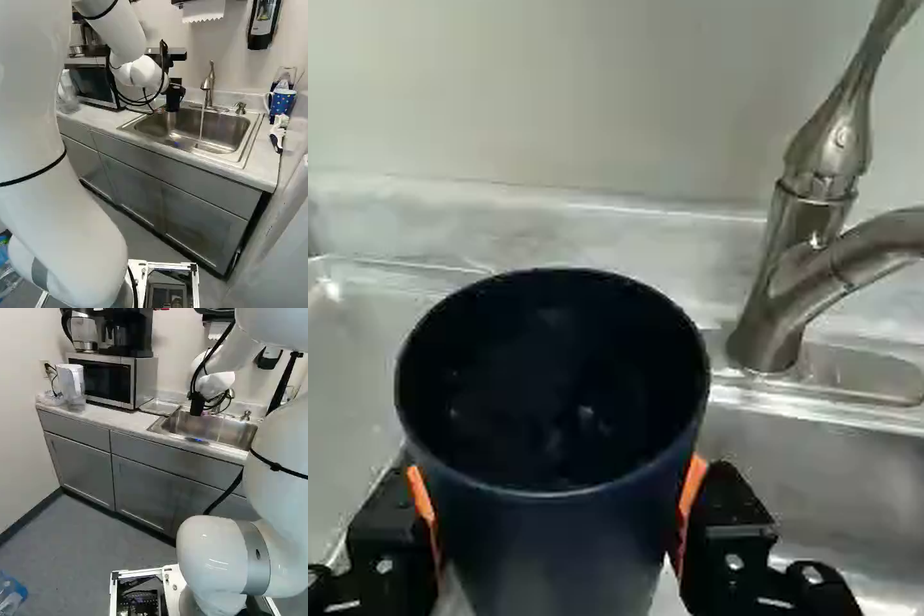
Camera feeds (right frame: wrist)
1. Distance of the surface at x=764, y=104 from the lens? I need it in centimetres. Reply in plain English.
The depth of the surface at x=764, y=104 is 40.1 cm.
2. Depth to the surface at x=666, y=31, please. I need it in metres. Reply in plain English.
The depth of the surface at x=666, y=31 is 0.379 m.
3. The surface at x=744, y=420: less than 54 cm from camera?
Yes
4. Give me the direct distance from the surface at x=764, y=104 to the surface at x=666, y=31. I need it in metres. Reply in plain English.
The Euclidean distance from the surface at x=764, y=104 to the surface at x=666, y=31 measures 0.095 m.
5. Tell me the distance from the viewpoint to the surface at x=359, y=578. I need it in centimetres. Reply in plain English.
In camera coordinates, the surface at x=359, y=578 has a depth of 10.6 cm.
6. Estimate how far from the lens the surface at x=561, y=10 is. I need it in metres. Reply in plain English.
The z-distance from the camera to the surface at x=561, y=10 is 0.378 m.
